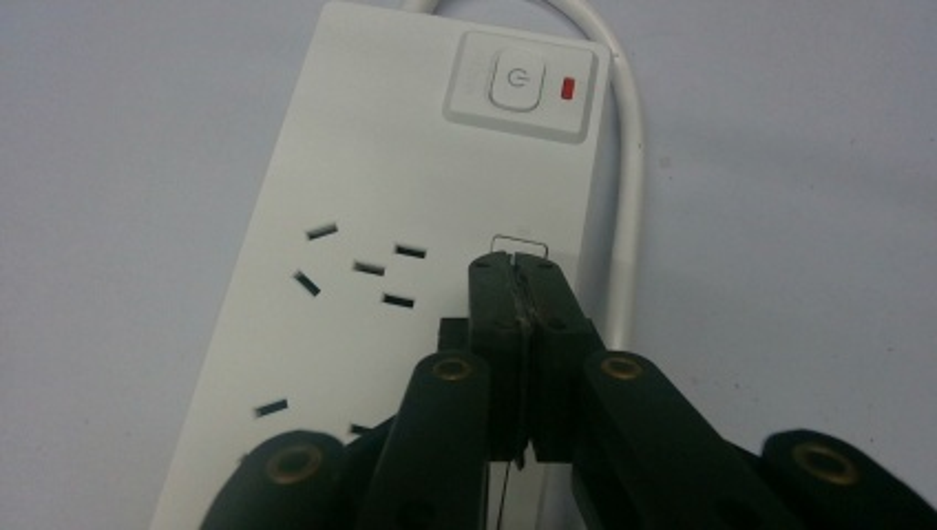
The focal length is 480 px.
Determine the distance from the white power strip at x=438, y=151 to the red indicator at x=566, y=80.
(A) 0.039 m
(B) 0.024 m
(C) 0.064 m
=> (A) 0.039 m
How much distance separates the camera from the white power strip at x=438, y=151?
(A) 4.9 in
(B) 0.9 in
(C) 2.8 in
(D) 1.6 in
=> (A) 4.9 in
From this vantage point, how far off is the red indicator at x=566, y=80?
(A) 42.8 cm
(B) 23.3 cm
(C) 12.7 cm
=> (C) 12.7 cm
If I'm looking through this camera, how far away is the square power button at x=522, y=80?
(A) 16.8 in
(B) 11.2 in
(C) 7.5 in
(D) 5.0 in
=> (D) 5.0 in
